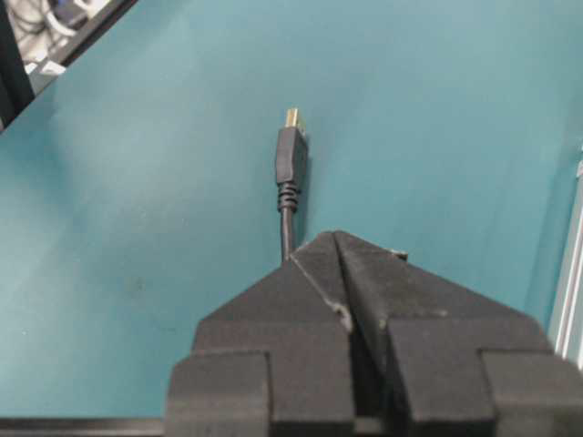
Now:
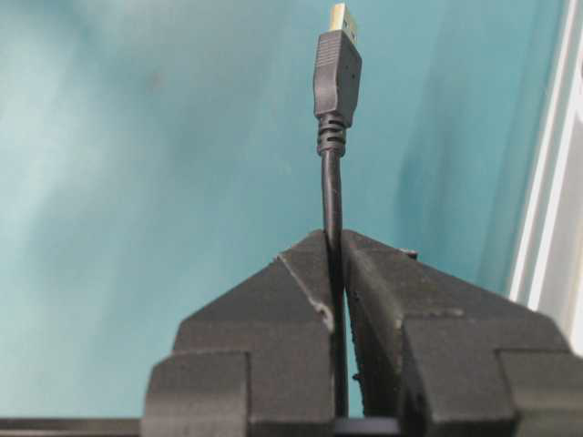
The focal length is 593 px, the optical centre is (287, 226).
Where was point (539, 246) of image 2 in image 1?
out of view
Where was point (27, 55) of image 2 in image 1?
[26, 244]
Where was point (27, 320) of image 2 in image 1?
out of view
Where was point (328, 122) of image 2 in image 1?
moved
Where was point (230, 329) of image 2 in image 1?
on the gripper
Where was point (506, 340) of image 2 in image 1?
on the gripper
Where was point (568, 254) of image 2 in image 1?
out of view
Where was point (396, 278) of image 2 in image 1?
on the gripper
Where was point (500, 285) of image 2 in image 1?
out of view
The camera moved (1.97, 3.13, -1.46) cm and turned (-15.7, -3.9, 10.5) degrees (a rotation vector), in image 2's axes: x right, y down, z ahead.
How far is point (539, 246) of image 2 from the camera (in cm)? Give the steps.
Match in image 1: out of view, so can't triangulate
Estimated depth ≈ 20.5 cm
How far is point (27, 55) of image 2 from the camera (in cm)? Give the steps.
Match in image 1: (26, 244)
Lens distortion: small
With the camera's turn undone = (26, 244) rotated by (15.7, 3.9, -10.5) degrees = (61, 125)
Shift in y = 125 − 55 = 70 px
Pixels from centre = 125 − 226 = -101 px
Depth = (focal length × move down − pixels from centre × move ahead) ÷ shift = (593 × 3.13 − (-101) × (-1.46)) ÷ 70 = (1856.09 − 147.46) ÷ 70 = 1708.63 ÷ 70 = 24.4 cm
